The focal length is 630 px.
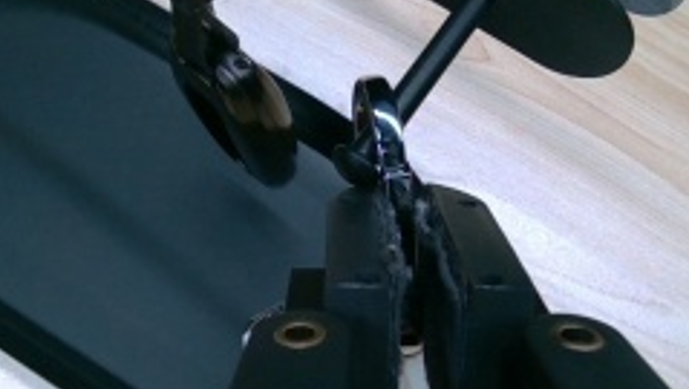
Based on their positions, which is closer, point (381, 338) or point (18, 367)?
point (381, 338)

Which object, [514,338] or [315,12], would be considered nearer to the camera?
[514,338]

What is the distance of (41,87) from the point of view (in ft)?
0.98

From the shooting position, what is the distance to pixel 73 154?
293 mm

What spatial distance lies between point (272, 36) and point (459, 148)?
0.11 meters

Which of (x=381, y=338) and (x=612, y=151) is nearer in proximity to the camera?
(x=381, y=338)

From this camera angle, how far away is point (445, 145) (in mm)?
303

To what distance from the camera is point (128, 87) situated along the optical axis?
0.30 meters

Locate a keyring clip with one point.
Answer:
(381, 142)

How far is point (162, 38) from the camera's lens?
0.30 m

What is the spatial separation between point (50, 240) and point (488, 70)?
0.731 ft

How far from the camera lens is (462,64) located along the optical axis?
1.029 ft

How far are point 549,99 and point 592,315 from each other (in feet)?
0.35

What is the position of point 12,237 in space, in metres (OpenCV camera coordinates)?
(-0.149, 0.020, 0.282)

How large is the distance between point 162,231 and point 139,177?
28 mm

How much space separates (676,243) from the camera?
295 mm

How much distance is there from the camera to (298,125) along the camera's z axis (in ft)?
0.97

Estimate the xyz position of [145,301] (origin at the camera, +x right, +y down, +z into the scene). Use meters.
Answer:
(-0.088, 0.048, 0.278)
